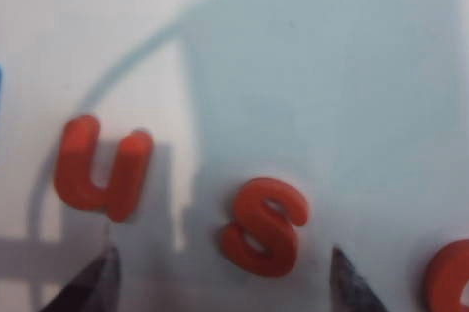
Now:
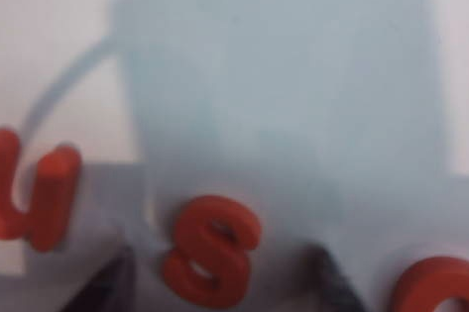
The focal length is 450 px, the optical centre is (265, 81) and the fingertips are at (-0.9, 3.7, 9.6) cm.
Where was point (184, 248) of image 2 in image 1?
[240, 222]
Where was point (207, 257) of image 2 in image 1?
[261, 231]
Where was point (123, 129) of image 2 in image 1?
[188, 117]
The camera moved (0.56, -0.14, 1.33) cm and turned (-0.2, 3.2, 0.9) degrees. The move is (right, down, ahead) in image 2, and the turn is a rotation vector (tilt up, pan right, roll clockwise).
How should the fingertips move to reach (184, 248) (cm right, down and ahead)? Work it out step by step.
In image 1: (240, 222)
Lens distortion: small
With the camera's turn undone = (240, 222) rotated by (0.2, -3.2, -0.9) degrees = (217, 221)
Disparity in x = 217 - 184 = 33 px
Pixels from centre = 217 - 265 = -48 px
Depth = (focal length * move right - pixels from centre * move ahead) / disparity = (450 * 0.56 - (-48) * 1.33) / 33 = (252 - (-63.84)) / 33 = 315.84 / 33 = 9.6 cm
Right of the camera = (x - centre x) * depth / focal length = (184 - 265) * 9.6 / 450 = -1.7 cm
Down from the camera = (y - centre y) * depth / focal length = (248 - 81) * 9.6 / 450 = 3.6 cm
Offset = (right, down, depth) - fingertips = (-1.7, 3.6, 9.6) - (-0.9, 3.7, 9.6) = (-0.8, -0.1, 0.0) cm
Between the fingers? yes
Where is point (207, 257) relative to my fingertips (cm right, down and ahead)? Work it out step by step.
In image 1: (261, 231)
Lens distortion: small
With the camera's turn undone = (261, 231) rotated by (0.2, -3.2, -0.9) degrees = (238, 230)
Disparity in x = 238 - 207 = 31 px
Pixels from centre = 238 - 265 = -27 px
Depth = (focal length * move right - pixels from centre * move ahead) / disparity = (450 * 0.56 - (-27) * 1.33) / 31 = (252 - (-35.91)) / 31 = 287.91 / 31 = 9.3 cm
Right of the camera = (x - centre x) * depth / focal length = (207 - 265) * 9.3 / 450 = -1.2 cm
Down from the camera = (y - centre y) * depth / focal length = (257 - 81) * 9.3 / 450 = 3.6 cm
Offset = (right, down, depth) - fingertips = (-1.2, 3.6, 9.3) - (-0.9, 3.7, 9.6) = (-0.3, -0.1, -0.3) cm
Between the fingers? yes
